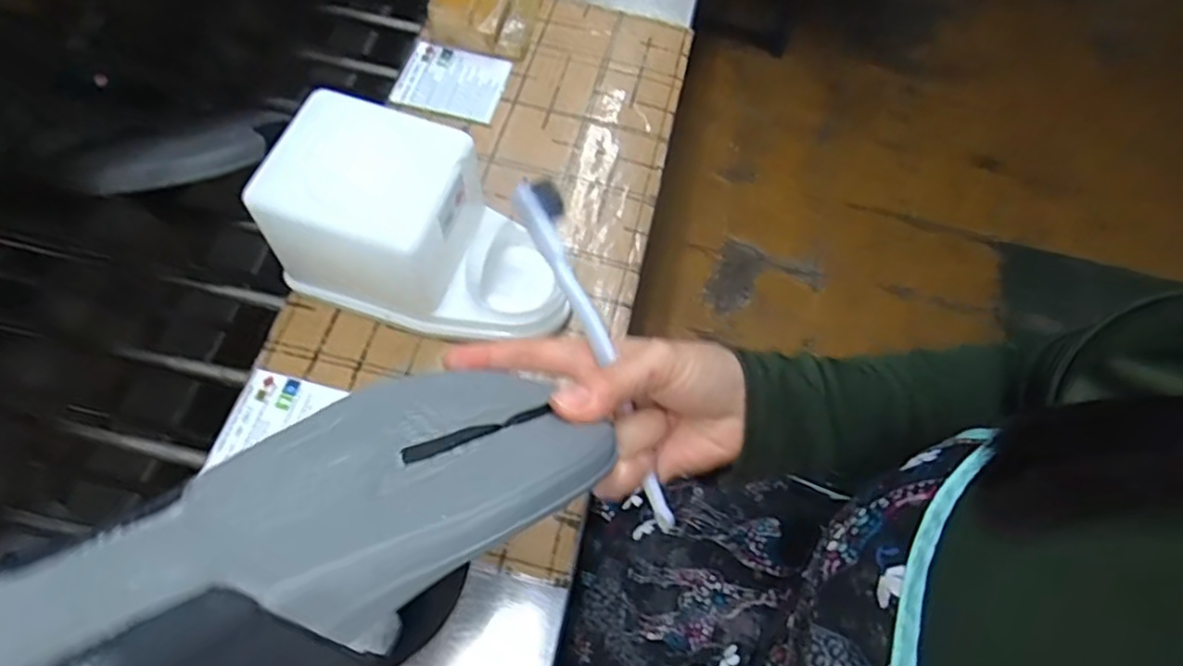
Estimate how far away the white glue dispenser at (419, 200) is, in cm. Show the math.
Edges: (241, 198), (570, 308)
Real size across the line of sight: about 22.8 cm
Size in pixels = sqrt((570 - 241)^2 + (308 - 198)^2) = 347 px
Focal length: about 670 px
Distance = focal length * real size / size in pixels = 670 * 22.8 / 347 = 44.0 cm
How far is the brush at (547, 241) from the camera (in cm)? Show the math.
Edges: (520, 183), (674, 527)
Real size across the line of sight: about 17.7 cm
Size in pixels = sqrt((674 - 520)^2 + (527 - 183)^2) = 377 px
Distance = focal length * real size / size in pixels = 670 * 17.7 / 377 = 31.5 cm
